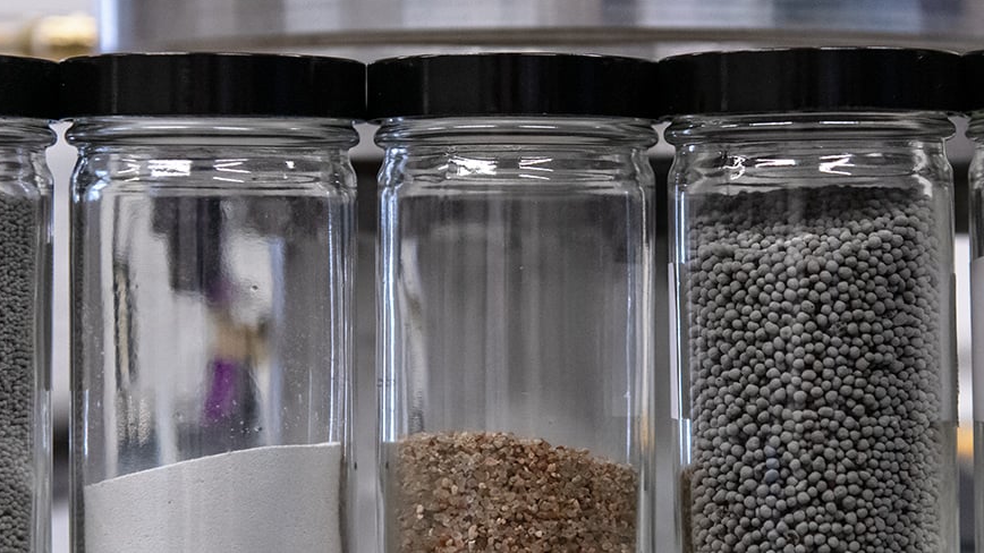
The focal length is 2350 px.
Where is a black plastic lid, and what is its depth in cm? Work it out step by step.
Position in the image: (812, 81)
Edge pixels: (664, 81), (958, 78)
Span in pixels = √((958 − 664)² + (81 − 78)²) = 294 px
Real span ≈ 5.1 cm
Depth = focal length × real span / span in pixels = 2350 × 5.1 / 294 = 40.8 cm
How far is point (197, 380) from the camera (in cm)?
42.0
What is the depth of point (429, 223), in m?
0.425
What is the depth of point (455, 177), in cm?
42.4
